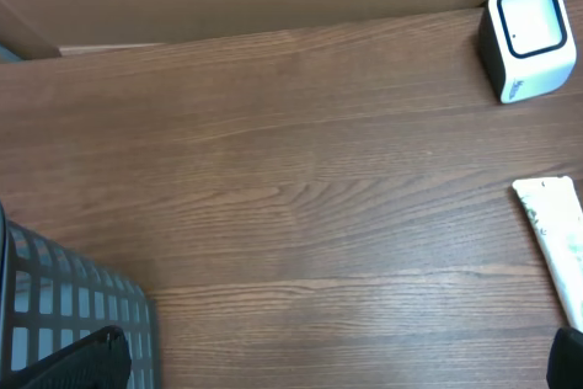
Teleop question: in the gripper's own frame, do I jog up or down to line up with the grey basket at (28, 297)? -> Down
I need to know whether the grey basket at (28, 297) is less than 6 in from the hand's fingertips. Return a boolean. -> False
